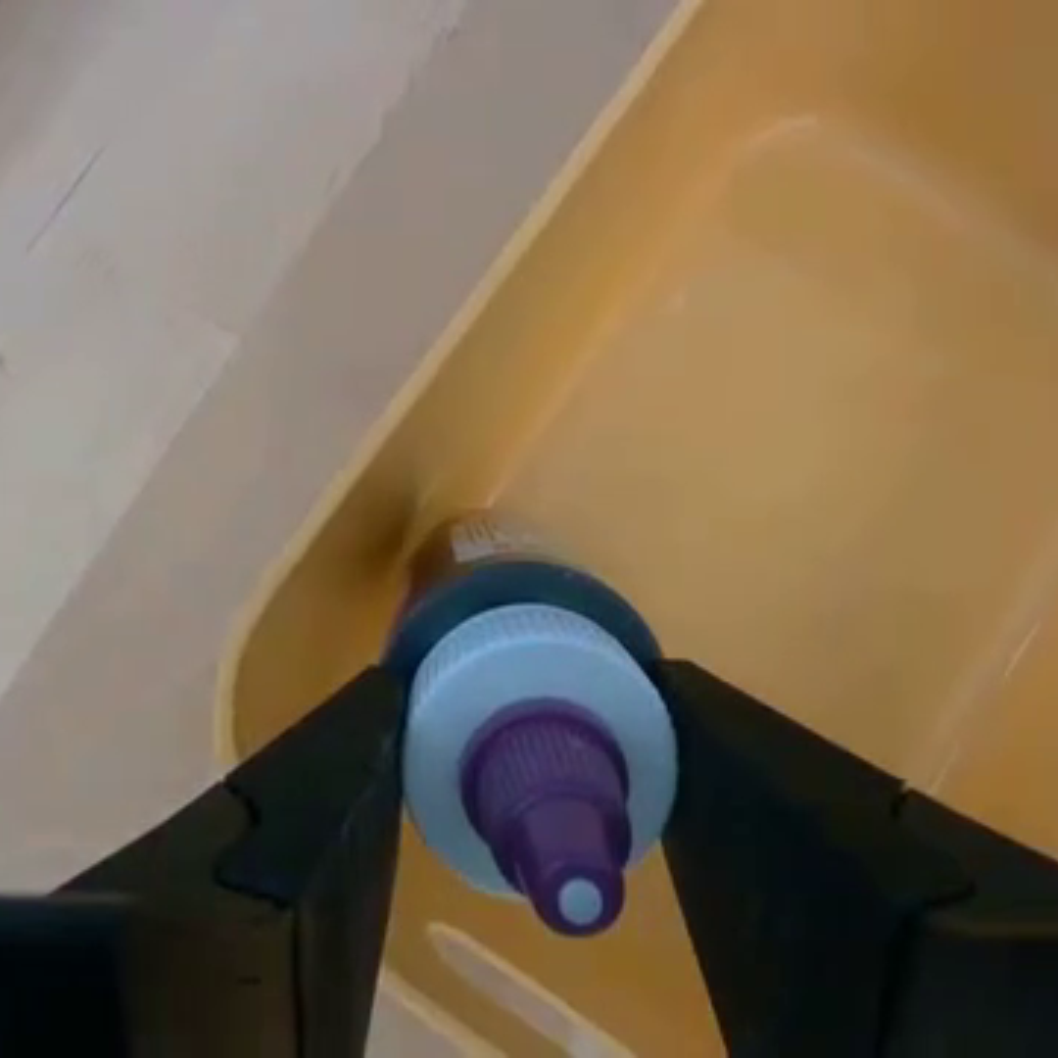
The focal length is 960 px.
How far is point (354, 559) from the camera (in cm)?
15.8
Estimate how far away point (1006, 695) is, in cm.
20.1
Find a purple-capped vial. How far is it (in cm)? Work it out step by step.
Location: (533, 747)
Edges: (468, 818), (627, 818)
Span in the image = 627 − 468 = 159 px
Actual span ≈ 1.4 cm
Distance from the camera = focal length × actual span ÷ span in the image = 960 × 1.4 ÷ 159 = 8.5 cm
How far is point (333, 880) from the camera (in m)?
0.068
